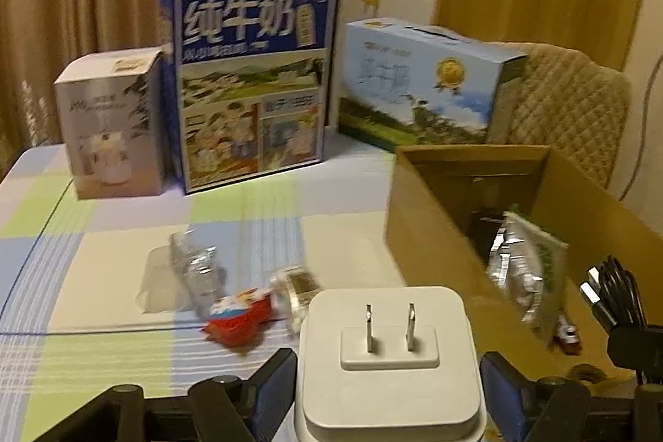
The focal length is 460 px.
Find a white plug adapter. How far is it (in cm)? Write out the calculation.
Pixel: (388, 373)
Endpoints: (297, 381), (479, 374)
Size in the image = √((479 − 297)² + (381 − 374)²) = 182 px
True size ≈ 5.4 cm
Distance from the camera = focal length × true size ÷ size in the image = 460 × 5.4 ÷ 182 = 13.6 cm
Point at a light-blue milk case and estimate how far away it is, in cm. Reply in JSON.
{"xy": [427, 87], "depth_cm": 67.4}
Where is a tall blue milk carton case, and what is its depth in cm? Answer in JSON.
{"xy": [252, 87], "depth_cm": 56.7}
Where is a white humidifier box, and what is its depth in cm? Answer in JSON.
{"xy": [108, 130], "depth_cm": 50.7}
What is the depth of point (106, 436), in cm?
7.7
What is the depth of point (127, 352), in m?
0.381
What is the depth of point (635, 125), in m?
0.947
